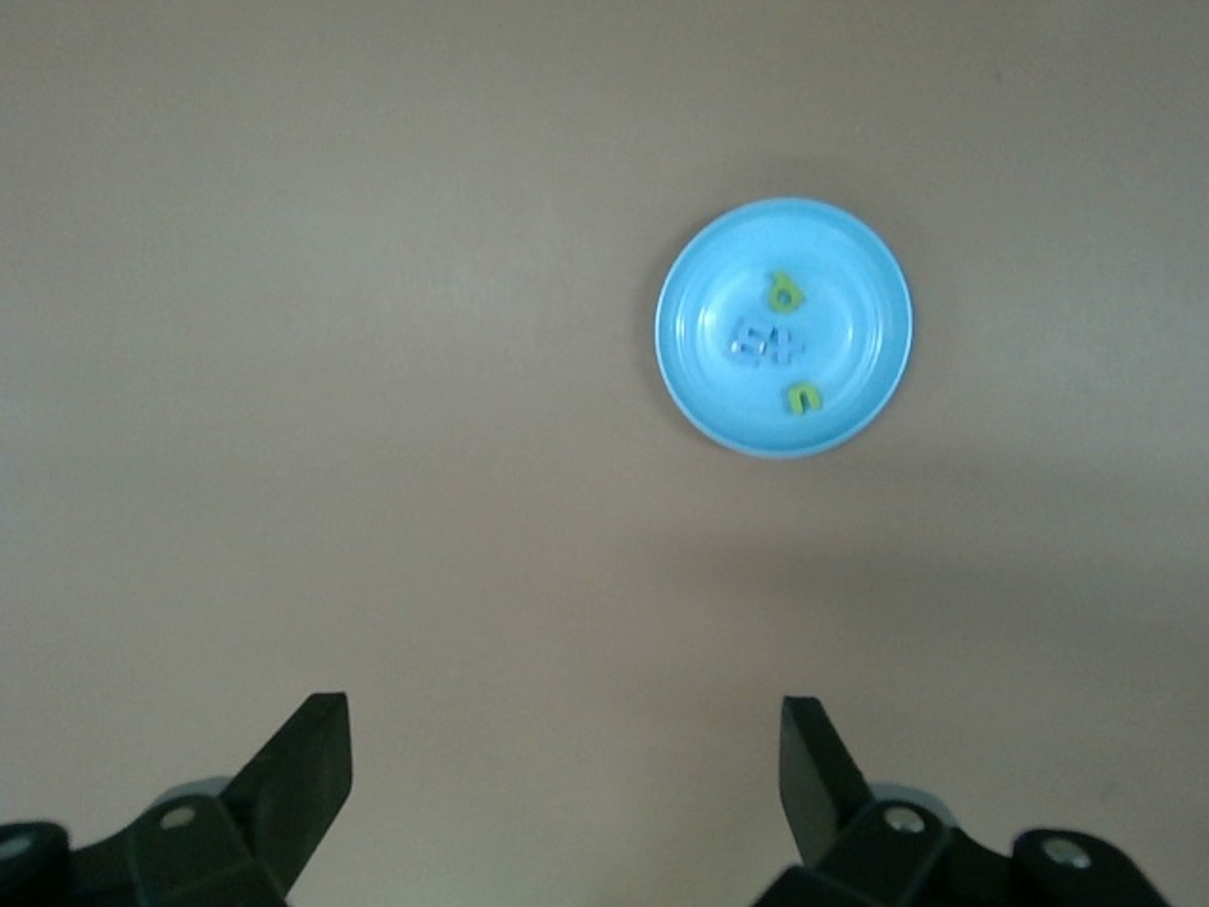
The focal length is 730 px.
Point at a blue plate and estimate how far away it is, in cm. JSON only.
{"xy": [783, 320], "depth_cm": 59.1}
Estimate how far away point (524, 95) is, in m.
0.591
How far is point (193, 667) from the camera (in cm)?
69.0
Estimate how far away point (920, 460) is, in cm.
60.5
